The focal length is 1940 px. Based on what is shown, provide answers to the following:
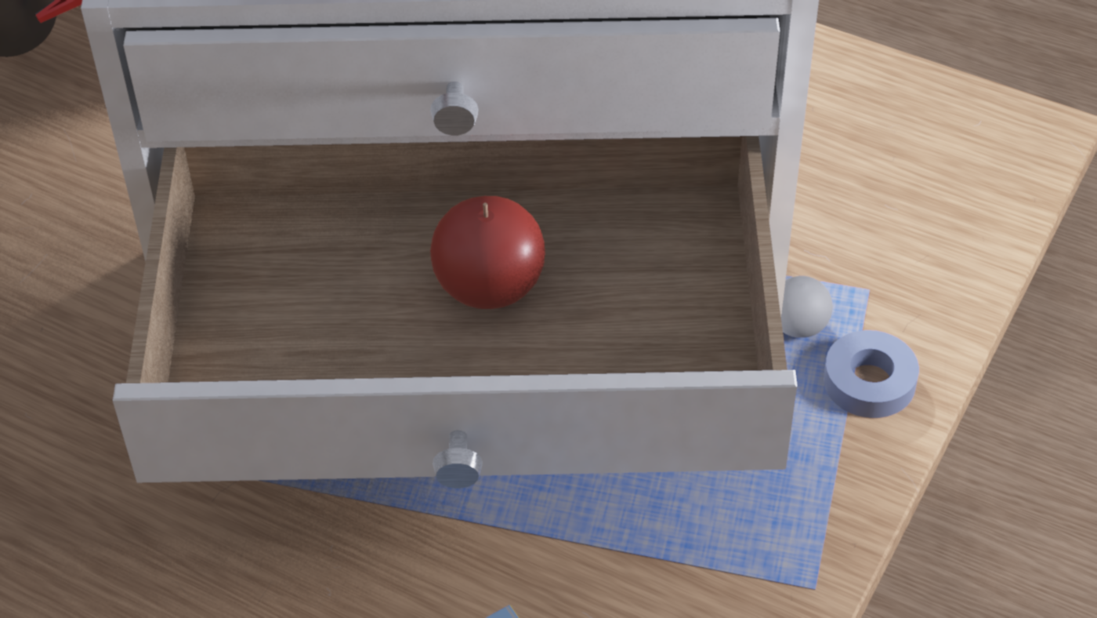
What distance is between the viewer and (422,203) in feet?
4.157

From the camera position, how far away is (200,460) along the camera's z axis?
3.643 feet

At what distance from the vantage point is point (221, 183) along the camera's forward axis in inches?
49.80

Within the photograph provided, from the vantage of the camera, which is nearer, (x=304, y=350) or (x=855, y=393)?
(x=304, y=350)

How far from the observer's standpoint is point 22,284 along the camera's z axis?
1.510m

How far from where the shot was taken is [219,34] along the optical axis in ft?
3.665

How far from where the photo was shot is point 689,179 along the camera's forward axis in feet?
4.165

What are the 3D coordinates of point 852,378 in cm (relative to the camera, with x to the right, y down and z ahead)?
(22.1, 5.0, 141.3)

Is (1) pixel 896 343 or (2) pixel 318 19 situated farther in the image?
(1) pixel 896 343

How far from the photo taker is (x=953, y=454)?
247.1 centimetres

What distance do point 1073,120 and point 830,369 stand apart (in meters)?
0.362

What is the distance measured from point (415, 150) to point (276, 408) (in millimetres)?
240

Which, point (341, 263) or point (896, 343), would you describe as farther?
point (896, 343)

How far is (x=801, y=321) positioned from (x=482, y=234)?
0.356 meters

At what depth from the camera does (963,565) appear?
236.2 cm

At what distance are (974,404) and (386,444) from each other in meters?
1.562

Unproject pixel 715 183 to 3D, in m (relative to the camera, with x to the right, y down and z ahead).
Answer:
(0.109, -0.082, 1.273)
